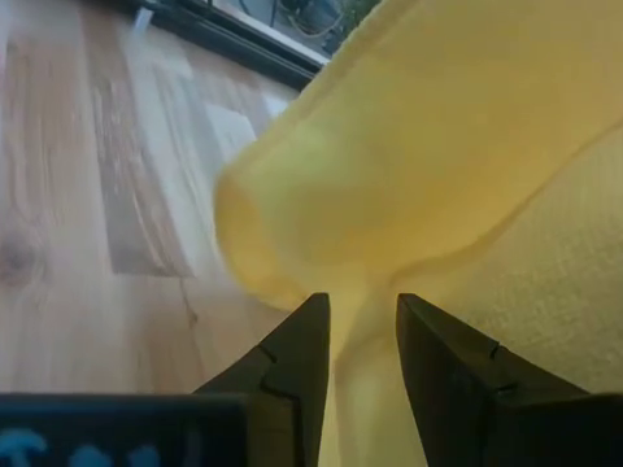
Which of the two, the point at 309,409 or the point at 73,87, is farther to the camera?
the point at 73,87

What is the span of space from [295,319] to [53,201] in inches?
6.54

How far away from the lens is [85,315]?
0.17 metres

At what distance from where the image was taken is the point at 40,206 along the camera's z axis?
0.19 meters

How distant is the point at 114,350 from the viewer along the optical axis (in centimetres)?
16.8

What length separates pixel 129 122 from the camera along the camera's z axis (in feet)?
0.90

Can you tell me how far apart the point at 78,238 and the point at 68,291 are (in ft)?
0.10

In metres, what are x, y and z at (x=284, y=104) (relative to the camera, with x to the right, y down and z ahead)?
(-0.028, -0.137, 0.450)

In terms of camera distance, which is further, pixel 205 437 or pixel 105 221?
pixel 105 221

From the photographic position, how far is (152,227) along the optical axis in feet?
0.74

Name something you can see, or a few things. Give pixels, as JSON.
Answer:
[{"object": "yellow towel", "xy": [492, 169]}]

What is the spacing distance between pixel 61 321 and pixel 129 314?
2.6 centimetres

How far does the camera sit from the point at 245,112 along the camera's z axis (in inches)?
15.09

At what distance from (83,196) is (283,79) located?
1.085 ft

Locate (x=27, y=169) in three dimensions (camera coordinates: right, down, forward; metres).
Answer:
(-0.135, -0.031, 0.203)

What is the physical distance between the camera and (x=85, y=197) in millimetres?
211

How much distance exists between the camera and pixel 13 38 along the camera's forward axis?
262 mm

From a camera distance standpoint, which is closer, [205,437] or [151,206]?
[205,437]
